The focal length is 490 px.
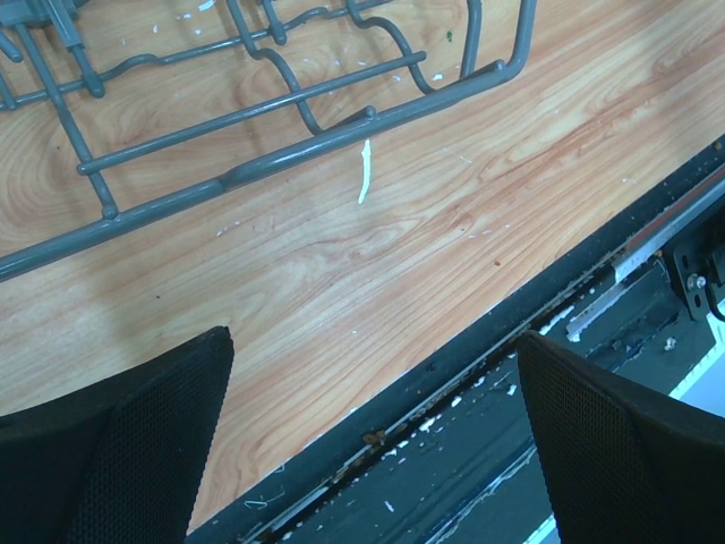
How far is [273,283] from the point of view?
0.245m

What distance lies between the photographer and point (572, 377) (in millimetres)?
105

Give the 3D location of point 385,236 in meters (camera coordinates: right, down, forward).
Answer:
(0.013, -0.019, 0.269)

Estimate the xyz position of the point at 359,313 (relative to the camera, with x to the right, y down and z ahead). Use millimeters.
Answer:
(-1, 22, 265)

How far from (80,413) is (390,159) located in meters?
0.213

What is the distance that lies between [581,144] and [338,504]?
0.895 ft

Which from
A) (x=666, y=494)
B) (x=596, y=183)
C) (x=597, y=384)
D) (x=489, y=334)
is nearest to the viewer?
(x=666, y=494)

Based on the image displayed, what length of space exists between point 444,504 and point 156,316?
7.85 inches

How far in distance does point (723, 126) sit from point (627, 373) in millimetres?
219

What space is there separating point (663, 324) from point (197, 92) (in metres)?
0.358

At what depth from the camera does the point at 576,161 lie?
0.323 metres

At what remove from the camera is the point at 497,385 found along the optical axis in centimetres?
30.6

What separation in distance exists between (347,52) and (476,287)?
15.1 centimetres

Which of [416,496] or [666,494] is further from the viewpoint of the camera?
[416,496]

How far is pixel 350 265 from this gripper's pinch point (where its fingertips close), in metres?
0.115

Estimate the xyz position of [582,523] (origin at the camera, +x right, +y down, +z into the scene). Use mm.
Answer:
(45, 52, 98)

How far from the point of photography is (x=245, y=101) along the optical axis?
0.235m

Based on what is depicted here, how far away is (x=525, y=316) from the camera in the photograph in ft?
1.047

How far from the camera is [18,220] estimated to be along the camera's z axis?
20.1 cm

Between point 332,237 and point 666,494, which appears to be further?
point 332,237

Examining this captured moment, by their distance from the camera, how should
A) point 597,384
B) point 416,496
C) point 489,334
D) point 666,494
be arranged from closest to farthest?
point 666,494, point 597,384, point 416,496, point 489,334

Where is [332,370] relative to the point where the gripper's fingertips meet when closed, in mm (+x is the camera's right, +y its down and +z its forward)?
(-19, 32, 111)

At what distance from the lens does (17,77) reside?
0.647 feet

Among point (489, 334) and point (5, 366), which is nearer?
point (5, 366)

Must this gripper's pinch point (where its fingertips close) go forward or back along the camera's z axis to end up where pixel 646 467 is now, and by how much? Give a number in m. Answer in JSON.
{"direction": "back", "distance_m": 0.074}

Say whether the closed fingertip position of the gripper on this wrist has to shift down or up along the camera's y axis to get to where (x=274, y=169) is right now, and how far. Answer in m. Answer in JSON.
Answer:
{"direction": "up", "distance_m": 0.051}

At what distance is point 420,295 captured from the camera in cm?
28.0
